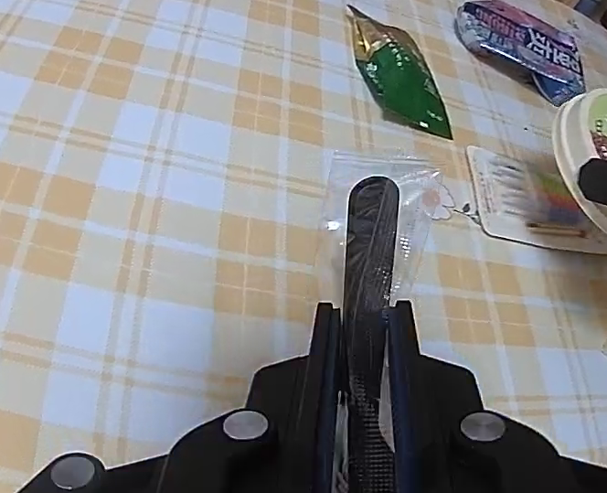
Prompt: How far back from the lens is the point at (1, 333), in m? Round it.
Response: 0.18 m

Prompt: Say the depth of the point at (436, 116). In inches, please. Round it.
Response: 13 in

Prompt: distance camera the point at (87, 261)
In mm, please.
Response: 210 mm

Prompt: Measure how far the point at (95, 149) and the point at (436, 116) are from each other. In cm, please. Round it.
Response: 20 cm

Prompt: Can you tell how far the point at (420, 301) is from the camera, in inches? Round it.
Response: 10 in

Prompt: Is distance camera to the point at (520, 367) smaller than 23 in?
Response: yes

